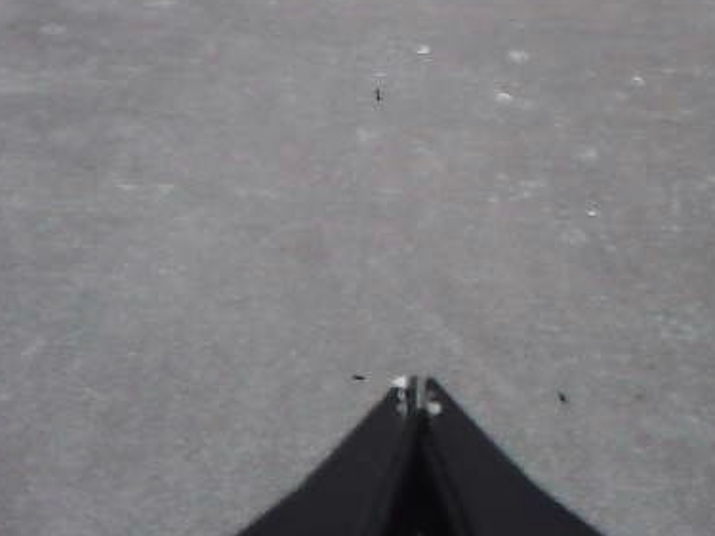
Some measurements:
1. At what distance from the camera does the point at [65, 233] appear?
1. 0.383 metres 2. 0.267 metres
1
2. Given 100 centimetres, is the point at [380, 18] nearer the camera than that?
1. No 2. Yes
2
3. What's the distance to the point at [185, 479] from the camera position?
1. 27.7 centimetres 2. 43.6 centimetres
1
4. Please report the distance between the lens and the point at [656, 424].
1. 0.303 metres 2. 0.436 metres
1
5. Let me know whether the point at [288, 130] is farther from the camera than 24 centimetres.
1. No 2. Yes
2
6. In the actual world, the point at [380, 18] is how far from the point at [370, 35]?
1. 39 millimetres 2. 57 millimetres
1
